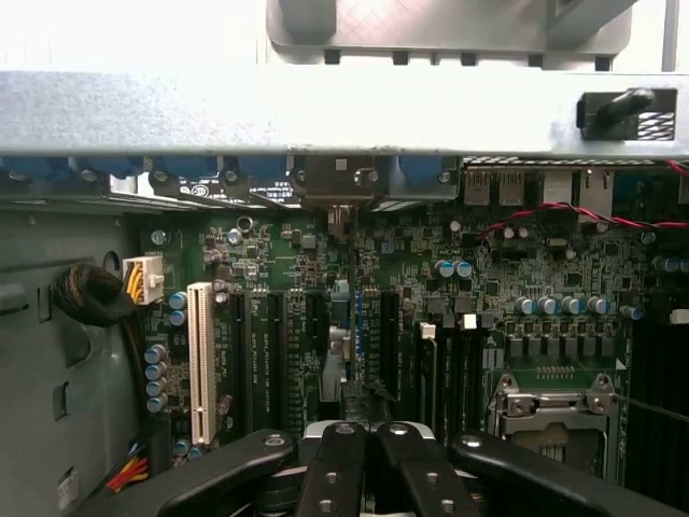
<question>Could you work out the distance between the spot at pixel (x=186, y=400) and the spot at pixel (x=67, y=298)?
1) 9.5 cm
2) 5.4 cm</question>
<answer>1</answer>
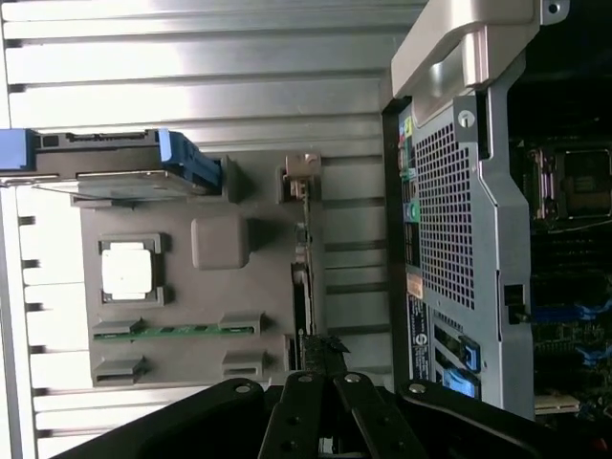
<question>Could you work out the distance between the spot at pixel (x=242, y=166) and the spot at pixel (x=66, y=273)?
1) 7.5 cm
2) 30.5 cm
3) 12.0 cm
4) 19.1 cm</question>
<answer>4</answer>
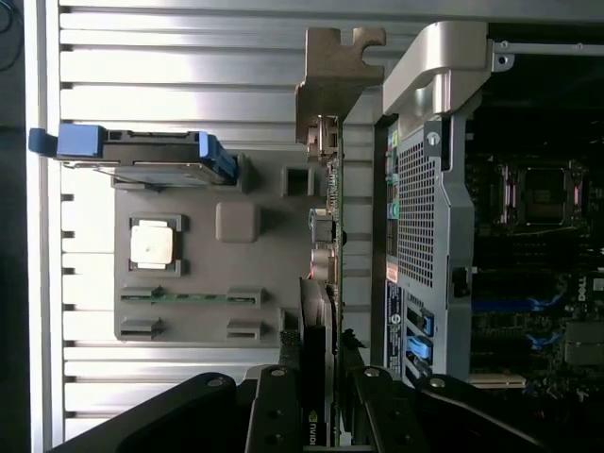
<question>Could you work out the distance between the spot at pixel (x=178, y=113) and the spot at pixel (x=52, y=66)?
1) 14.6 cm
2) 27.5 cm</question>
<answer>1</answer>
